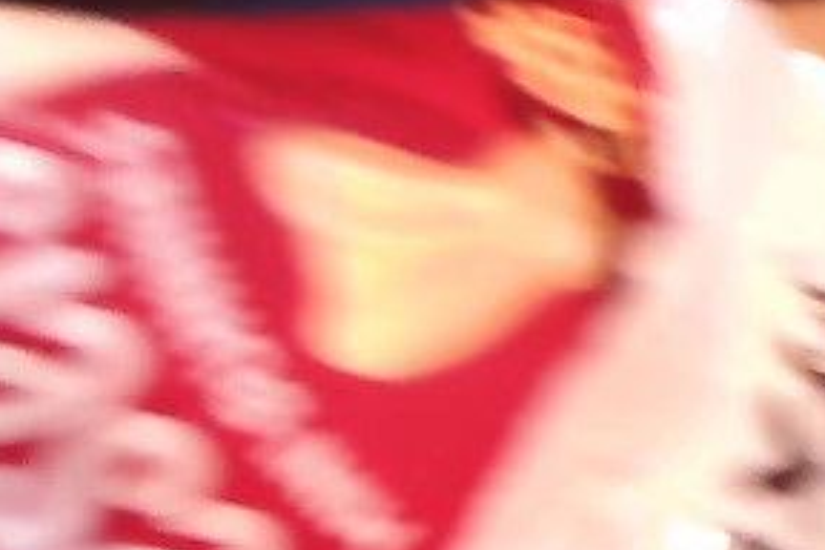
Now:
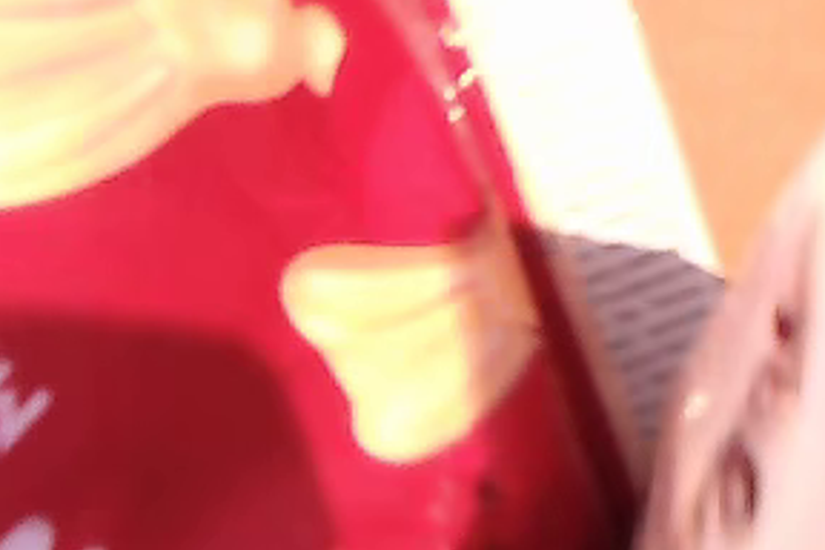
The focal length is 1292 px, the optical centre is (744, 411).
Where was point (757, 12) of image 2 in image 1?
out of view
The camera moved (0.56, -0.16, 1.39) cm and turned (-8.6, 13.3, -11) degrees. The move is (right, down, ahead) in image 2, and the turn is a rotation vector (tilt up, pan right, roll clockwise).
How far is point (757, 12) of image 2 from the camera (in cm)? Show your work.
In image 1: out of view, so can't triangulate
Estimated depth ≈ 16.1 cm
